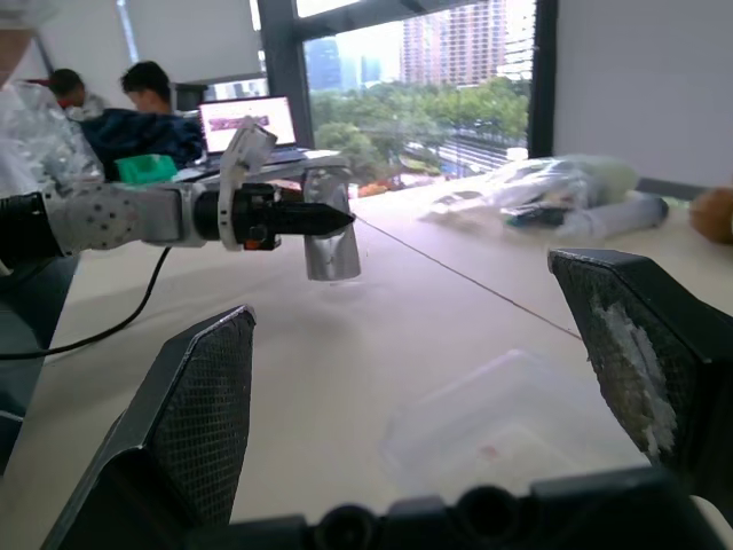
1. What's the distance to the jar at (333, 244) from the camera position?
~40.7 centimeters
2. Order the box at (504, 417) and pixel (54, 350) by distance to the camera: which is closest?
The box at (504, 417)
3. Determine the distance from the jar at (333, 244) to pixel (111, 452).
~35.4 centimeters
